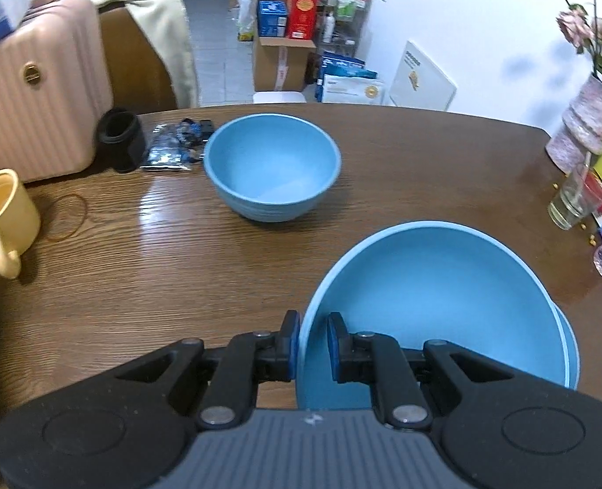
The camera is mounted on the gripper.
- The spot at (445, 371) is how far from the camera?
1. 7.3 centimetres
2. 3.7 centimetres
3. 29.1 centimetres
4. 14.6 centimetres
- 1.
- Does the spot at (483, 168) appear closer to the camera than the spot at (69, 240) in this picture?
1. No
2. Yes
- 1.
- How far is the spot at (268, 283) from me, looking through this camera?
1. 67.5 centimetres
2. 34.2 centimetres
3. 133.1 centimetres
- 2.
